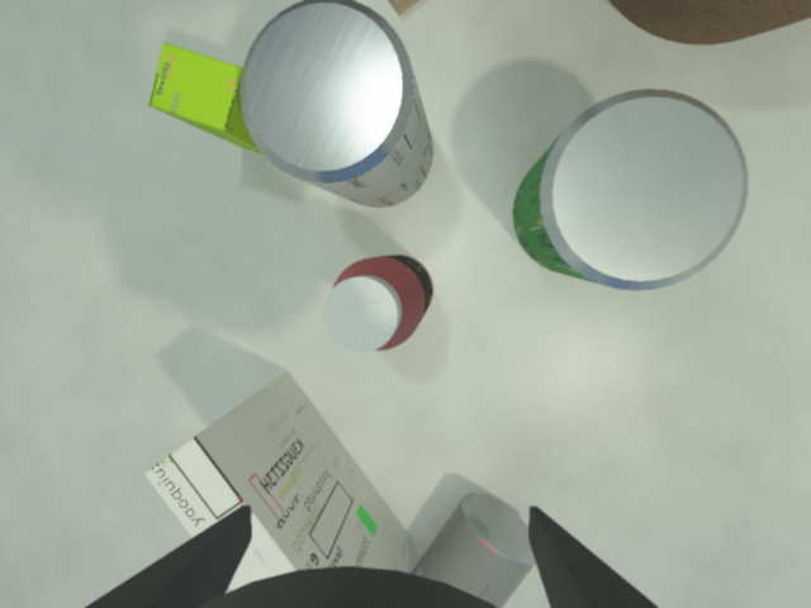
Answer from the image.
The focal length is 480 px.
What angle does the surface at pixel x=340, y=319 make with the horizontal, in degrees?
0
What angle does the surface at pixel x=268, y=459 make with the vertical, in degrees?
0
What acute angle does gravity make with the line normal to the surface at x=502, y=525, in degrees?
90
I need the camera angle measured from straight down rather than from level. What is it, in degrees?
10
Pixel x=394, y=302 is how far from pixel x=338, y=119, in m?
0.070
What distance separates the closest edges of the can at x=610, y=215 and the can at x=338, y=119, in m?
0.053
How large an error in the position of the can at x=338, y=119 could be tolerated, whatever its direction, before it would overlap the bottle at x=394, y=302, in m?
0.029
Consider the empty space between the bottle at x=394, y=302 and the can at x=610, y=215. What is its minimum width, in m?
0.057
